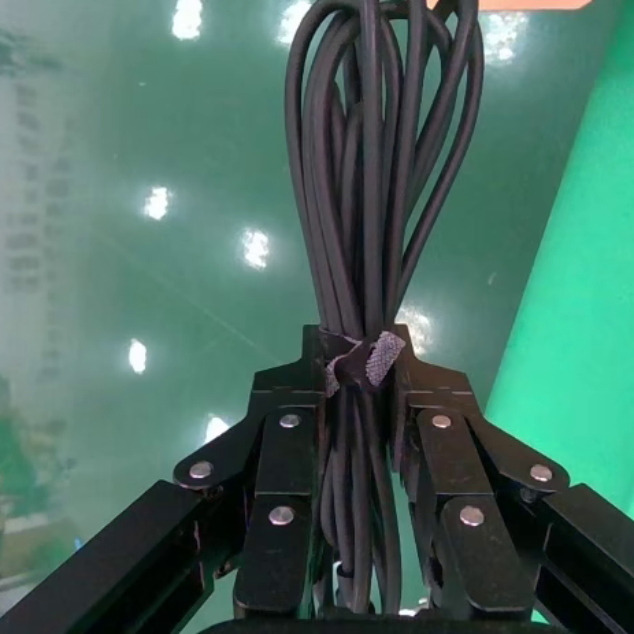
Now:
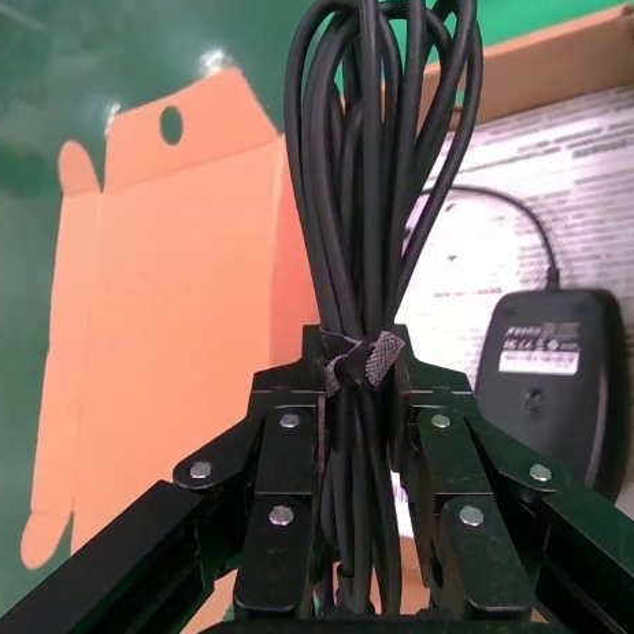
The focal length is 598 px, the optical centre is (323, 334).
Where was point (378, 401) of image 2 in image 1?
moved
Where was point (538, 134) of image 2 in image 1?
out of view
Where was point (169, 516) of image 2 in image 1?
on the gripper
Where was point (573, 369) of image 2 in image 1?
out of view
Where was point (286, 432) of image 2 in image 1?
on the gripper
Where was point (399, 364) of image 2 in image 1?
on the gripper
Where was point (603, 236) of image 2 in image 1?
out of view
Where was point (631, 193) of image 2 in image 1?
out of view
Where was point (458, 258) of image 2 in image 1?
out of view
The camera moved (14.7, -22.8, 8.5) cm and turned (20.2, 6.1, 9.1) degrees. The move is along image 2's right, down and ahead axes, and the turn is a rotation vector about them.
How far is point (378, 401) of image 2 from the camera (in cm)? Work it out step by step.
Match in image 1: it moved, so can't triangulate
Estimated depth: about 15.0 cm
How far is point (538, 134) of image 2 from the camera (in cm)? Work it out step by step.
Match in image 1: out of view, so can't triangulate
Estimated depth: about 26.2 cm
